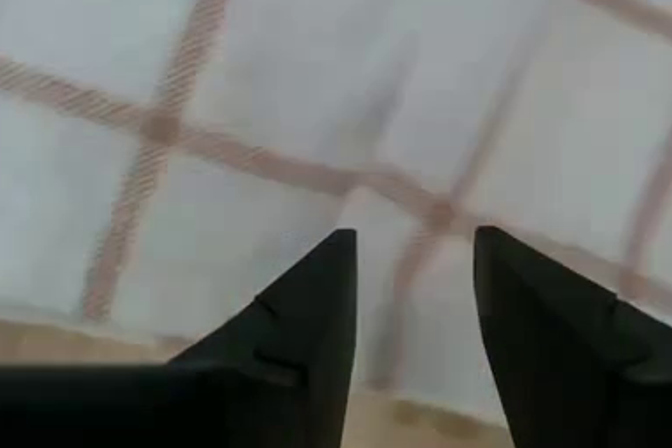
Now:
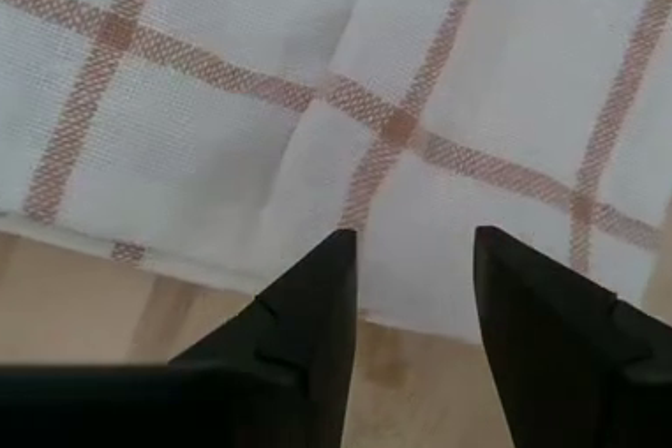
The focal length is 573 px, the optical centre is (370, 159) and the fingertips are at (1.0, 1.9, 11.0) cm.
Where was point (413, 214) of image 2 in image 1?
[457, 297]
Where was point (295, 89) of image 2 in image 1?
[338, 177]
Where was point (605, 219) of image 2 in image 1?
[654, 291]
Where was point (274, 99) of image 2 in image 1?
[318, 188]
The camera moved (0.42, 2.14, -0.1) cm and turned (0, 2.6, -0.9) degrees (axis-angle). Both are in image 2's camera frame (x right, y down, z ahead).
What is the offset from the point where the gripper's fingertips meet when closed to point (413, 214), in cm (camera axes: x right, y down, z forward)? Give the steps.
In image 1: (457, 297)
Lens distortion: small
With the camera's turn undone = (457, 297) rotated by (0, -2.6, 0.9) degrees = (428, 297)
Disparity in y = 297 − 214 = 83 px
Pixels from centre = 297 − 159 = 138 px
Depth = (focal length × move down − pixels from centre × move ahead) ÷ disparity = (573 × 2.14 − 138 × (-0.1)) ÷ 83 = (1226.22 − (-13.8)) ÷ 83 = 1240.02 ÷ 83 = 14.9 cm
Right of the camera = (x − centre x) × depth ÷ focal length = (413 − 370) × 14.9 ÷ 573 = 1.1 cm
Down from the camera = (y − centre y) × depth ÷ focal length = (214 − 159) × 14.9 ÷ 573 = 1.4 cm
From the fingertips = (right, down, depth) − fingertips = (1.1, 1.4, 14.9) − (1.0, 1.9, 11.0) = (0.1, -0.5, 3.9) cm
Would the fingertips close on that exact spot? no
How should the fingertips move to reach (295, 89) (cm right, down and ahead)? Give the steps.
In image 1: (338, 177)
Lens distortion: small
With the camera's turn undone = (338, 177) rotated by (0, -2.6, 0.9) degrees = (312, 176)
Disparity in y = 176 − 89 = 87 px
Pixels from centre = 176 − 159 = 17 px
Depth = (focal length × move down − pixels from centre × move ahead) ÷ disparity = (573 × 2.14 − 17 × (-0.1)) ÷ 87 = (1226.22 − (-1.7)) ÷ 87 = 1227.92 ÷ 87 = 14.1 cm
Right of the camera = (x − centre x) × depth ÷ focal length = (295 − 370) × 14.1 ÷ 573 = -1.8 cm
Down from the camera = (y − centre y) × depth ÷ focal length = (89 − 159) × 14.1 ÷ 573 = -1.7 cm
From the fingertips = (right, down, depth) − fingertips = (-1.8, -1.7, 14.1) − (1.0, 1.9, 11.0) = (-2.8, -3.6, 3.1) cm
Would the fingertips close on that exact spot? no
